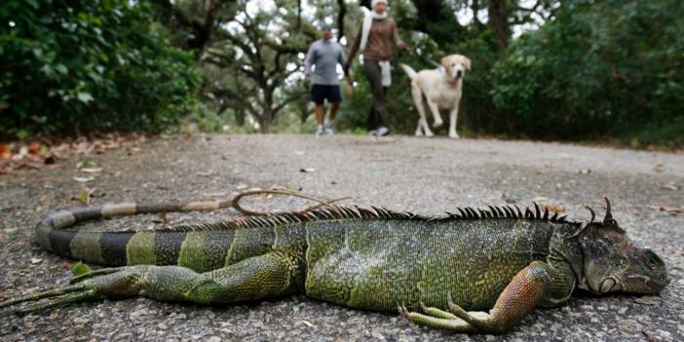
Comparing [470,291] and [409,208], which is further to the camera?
[409,208]

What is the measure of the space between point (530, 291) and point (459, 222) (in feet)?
1.32

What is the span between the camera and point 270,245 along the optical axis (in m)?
1.98

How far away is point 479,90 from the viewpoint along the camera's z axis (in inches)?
444

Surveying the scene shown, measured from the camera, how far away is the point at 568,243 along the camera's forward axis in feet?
5.95

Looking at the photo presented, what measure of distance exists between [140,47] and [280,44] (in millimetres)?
14185

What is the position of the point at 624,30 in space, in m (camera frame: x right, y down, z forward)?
(4.80, -2.39, 7.69)

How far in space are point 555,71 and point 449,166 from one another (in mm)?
4990

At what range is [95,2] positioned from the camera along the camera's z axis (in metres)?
5.75

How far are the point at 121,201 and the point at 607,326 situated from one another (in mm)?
3342

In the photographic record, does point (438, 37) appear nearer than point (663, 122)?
No

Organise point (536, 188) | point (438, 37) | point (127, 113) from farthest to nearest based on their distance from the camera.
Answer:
point (438, 37), point (127, 113), point (536, 188)

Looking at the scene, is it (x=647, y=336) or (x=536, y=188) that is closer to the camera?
(x=647, y=336)

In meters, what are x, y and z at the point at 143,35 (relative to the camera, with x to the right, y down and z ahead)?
(-3.16, -2.16, 7.20)

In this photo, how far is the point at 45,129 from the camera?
5.64m

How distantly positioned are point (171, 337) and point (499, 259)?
1.28m

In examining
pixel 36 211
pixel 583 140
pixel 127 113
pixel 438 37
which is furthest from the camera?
pixel 438 37

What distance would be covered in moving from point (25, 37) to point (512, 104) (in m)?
9.16

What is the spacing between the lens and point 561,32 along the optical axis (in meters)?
8.66

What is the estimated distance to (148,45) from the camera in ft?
24.6

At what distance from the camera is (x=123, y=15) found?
645 centimetres

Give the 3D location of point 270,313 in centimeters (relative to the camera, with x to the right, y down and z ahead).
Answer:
(-29, 58, 183)

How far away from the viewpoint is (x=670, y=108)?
312 inches
